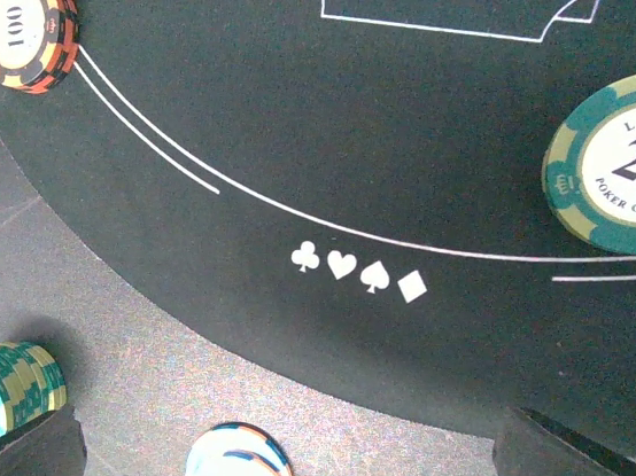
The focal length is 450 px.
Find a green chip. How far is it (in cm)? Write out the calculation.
Pixel: (603, 161)
Opposite edges: (594, 94), (594, 246)
Span in the image = 246 - 94 = 152 px
Real span ≈ 3.4 cm
Distance from the camera = focal length * real span / span in the image = 450 * 3.4 / 152 = 10.1 cm
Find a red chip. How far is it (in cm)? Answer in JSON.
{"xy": [23, 40], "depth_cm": 15.3}
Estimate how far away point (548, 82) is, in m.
0.11
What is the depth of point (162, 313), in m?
0.16
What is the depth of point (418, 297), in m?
0.13
